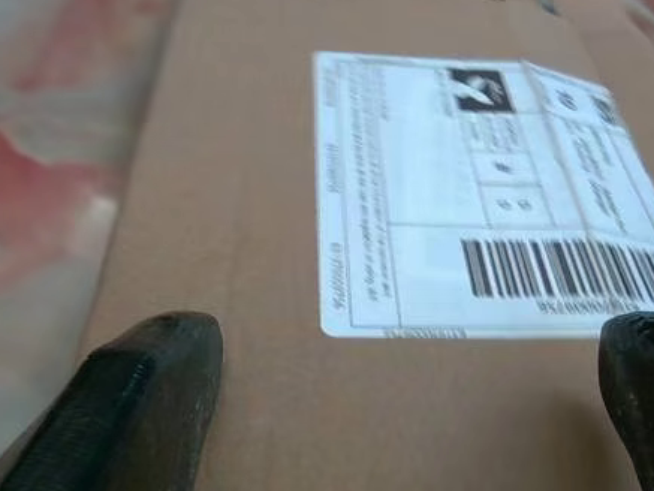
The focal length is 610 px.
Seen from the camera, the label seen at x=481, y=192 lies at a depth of 14.1 centimetres.
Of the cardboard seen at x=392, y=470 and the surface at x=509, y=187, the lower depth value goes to the cardboard seen at x=392, y=470.
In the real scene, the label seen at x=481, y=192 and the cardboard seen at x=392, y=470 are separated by 7.2 centimetres, point to point.
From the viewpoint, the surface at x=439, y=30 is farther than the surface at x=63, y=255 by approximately 6.2 centimetres.
